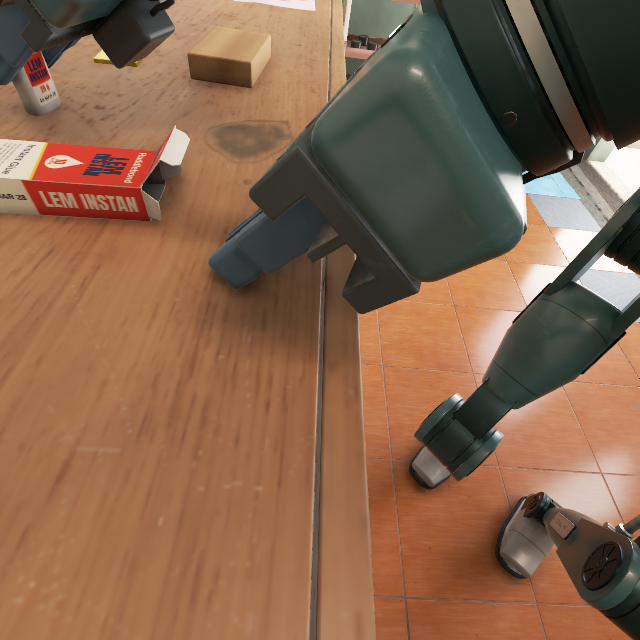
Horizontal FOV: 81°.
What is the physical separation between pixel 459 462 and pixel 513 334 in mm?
206

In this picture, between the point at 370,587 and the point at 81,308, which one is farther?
the point at 81,308

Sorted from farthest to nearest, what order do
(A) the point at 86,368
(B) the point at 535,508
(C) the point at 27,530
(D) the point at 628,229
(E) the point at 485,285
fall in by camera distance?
1. (E) the point at 485,285
2. (B) the point at 535,508
3. (D) the point at 628,229
4. (A) the point at 86,368
5. (C) the point at 27,530

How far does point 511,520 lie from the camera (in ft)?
3.010

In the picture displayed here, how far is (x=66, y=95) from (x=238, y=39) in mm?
178

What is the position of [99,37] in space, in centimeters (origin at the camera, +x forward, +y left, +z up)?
(22.3, 13.2, 16.9)

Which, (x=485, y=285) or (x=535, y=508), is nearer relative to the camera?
(x=535, y=508)

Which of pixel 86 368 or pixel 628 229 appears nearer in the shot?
pixel 86 368

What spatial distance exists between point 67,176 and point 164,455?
161 mm

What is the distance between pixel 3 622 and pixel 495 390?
0.561m

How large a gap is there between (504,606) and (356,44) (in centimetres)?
216.7

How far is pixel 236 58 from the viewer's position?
0.344m

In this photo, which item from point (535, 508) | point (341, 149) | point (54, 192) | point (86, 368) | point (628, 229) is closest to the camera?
point (341, 149)

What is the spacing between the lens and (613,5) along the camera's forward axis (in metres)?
0.063

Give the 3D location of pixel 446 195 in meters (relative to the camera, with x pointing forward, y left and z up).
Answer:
(0.074, -0.025, 0.025)

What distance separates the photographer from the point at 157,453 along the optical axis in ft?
0.438

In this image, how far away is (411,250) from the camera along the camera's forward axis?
86 mm

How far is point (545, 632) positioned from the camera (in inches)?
31.50

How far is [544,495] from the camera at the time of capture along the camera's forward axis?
85.7 centimetres

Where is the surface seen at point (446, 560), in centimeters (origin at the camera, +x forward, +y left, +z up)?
(86.7, -29.5, -56.1)

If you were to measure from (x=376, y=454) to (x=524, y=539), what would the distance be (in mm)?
380

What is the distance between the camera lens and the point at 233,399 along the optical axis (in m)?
0.150

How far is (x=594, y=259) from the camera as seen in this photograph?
0.529 meters
